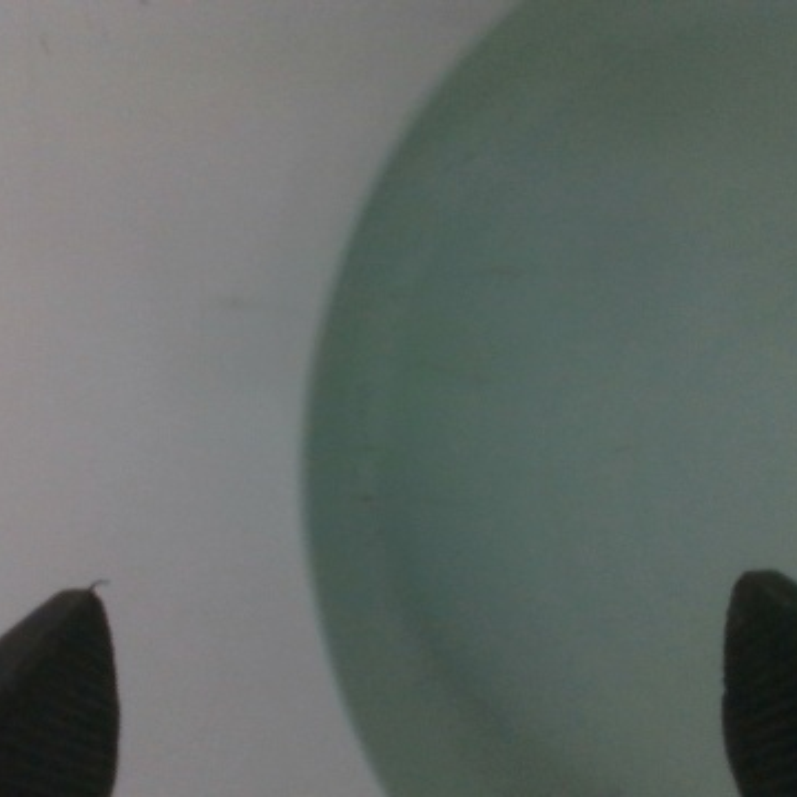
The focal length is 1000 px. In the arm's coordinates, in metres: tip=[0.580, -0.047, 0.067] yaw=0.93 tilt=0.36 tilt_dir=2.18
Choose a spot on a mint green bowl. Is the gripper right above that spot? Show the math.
Mint green bowl: pixel (707, 357)
Spot straight below the gripper: (379, 557)
Error right in the image ≈ 0.058 m
Error up in the image ≈ 0.032 m
Image right, in the arm's axes = (cos(yaw), sin(yaw)) = (cos(0.93), sin(0.93)) = (0.598, 0.802)
Image up, in the arm's axes = (-sin(yaw), cos(yaw)) = (-0.802, 0.598)
Move = error right × image right + error up × image up = 0.058 × (0.598, 0.802) + 0.032 × (-0.802, 0.598) = (0.009, 0.066) m
New position = tip + move = (0.580, -0.047) + (0.009, 0.066) = (0.589, 0.019) m
Distance to move = √(0.009² + 0.066²) = 0.067 m
Lined up (within 0.02 m)? 0.067 ≥ 0.02, so no
